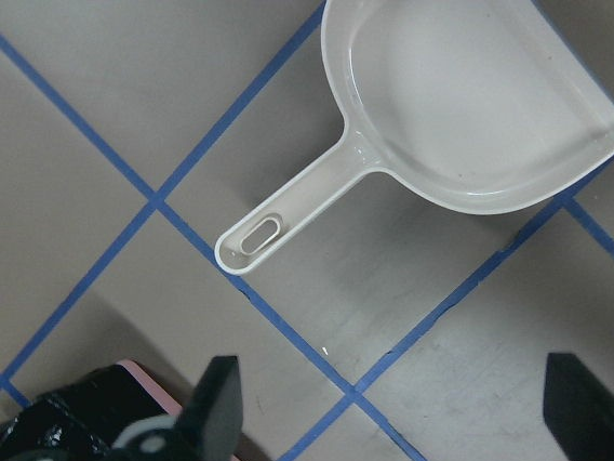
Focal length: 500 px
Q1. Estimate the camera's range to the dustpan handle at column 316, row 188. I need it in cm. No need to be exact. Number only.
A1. 39

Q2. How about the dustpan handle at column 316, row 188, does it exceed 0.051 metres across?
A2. no

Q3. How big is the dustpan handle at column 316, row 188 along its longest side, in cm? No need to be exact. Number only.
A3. 16

